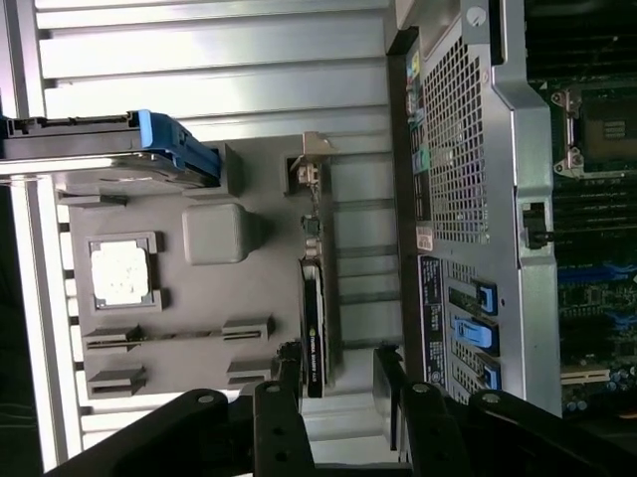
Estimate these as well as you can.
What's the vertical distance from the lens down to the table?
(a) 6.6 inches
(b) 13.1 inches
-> (b) 13.1 inches
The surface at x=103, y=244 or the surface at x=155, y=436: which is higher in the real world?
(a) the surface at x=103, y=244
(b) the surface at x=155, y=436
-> (b) the surface at x=155, y=436
